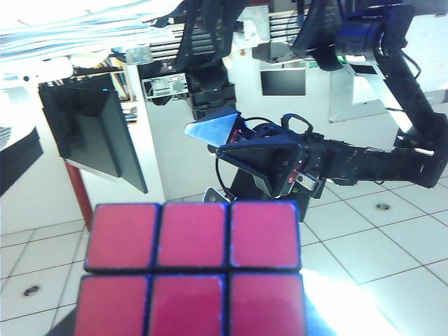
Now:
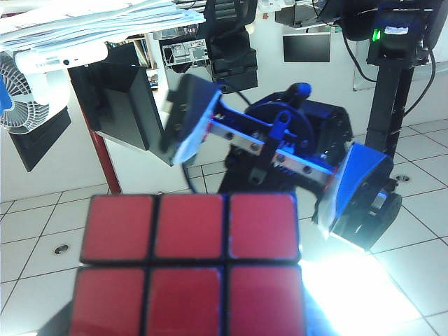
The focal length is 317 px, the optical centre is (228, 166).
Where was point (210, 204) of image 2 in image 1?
moved
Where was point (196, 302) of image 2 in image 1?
moved
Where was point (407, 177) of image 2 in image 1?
[386, 205]
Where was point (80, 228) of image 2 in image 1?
[52, 267]
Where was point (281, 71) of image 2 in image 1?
[260, 104]
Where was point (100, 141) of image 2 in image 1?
[77, 176]
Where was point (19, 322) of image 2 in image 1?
out of view
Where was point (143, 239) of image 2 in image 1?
moved
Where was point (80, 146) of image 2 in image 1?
[55, 181]
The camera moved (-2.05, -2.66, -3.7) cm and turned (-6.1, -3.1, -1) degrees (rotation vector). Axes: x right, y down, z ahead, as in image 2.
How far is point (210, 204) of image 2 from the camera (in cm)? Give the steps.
Same point in image 1: it moved, so can't triangulate
Depth by eye: about 7.9 cm
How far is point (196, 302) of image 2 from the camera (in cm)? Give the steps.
Same point in image 1: it moved, so can't triangulate
Depth by eye: about 7.1 cm
